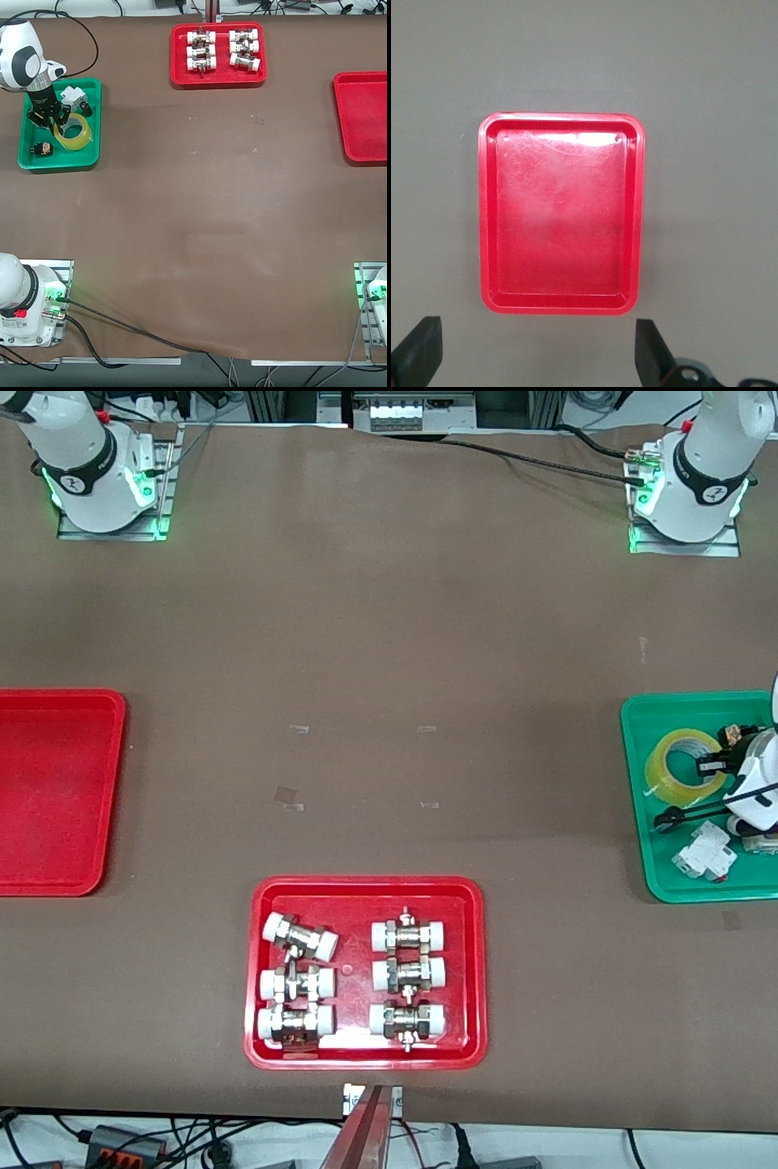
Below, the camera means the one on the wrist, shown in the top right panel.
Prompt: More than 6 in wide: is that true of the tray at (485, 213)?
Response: yes

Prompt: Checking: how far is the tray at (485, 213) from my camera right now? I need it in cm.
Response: It's roughly 53.7 cm from the lens.

